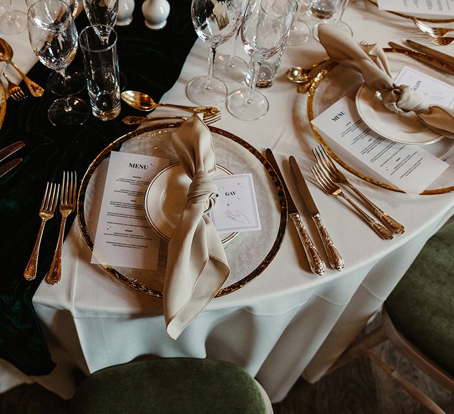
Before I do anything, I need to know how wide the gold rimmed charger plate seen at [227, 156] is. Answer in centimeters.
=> About 33.3cm, judging by the image.
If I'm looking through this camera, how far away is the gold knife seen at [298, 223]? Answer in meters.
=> I'd estimate 1.151m.
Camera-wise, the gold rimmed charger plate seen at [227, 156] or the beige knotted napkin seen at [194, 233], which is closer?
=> the beige knotted napkin
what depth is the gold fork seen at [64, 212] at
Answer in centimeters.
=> Estimated at 112.4cm.
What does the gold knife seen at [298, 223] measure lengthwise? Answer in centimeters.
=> I'd say 21.4cm.
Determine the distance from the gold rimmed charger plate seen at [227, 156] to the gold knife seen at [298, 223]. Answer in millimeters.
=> It's about 169mm.
